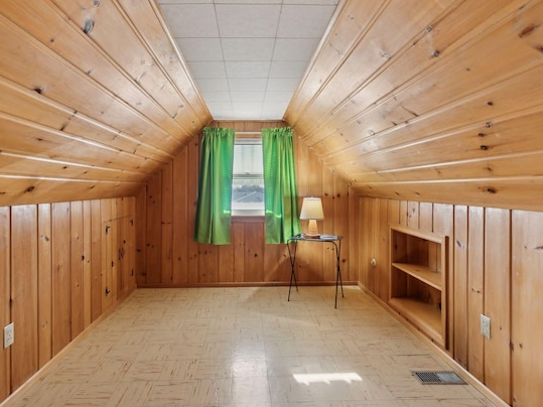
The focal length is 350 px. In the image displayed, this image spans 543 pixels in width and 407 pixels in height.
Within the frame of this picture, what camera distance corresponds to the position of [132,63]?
1588 millimetres

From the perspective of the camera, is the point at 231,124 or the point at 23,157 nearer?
the point at 23,157

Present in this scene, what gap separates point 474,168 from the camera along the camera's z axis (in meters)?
1.81

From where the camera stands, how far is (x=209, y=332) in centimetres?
285

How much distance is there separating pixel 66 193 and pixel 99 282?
43.0 inches

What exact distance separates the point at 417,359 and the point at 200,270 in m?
2.53

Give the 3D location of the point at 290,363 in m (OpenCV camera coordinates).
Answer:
(0.13, 1.08, 2.37)

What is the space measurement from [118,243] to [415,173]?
113 inches

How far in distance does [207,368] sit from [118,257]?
5.87ft

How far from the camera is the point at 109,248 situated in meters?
3.28

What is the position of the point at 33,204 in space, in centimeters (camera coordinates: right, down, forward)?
(-148, 0, 206)

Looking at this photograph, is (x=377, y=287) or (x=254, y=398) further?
(x=377, y=287)

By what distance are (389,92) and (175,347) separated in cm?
227

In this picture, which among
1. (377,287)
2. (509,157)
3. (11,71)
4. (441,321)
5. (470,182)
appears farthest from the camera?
(377,287)

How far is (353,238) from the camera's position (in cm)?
431

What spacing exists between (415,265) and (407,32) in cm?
252

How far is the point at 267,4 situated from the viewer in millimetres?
1601

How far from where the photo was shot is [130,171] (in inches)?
121

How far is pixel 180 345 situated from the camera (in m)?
2.62

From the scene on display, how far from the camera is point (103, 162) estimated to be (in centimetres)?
236

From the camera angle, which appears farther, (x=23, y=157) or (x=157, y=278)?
(x=157, y=278)

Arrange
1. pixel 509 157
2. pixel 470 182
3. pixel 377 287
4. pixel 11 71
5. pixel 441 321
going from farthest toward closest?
pixel 377 287 → pixel 441 321 → pixel 470 182 → pixel 509 157 → pixel 11 71

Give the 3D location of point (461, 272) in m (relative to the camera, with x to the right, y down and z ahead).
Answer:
(1.24, 0.45, 2.35)
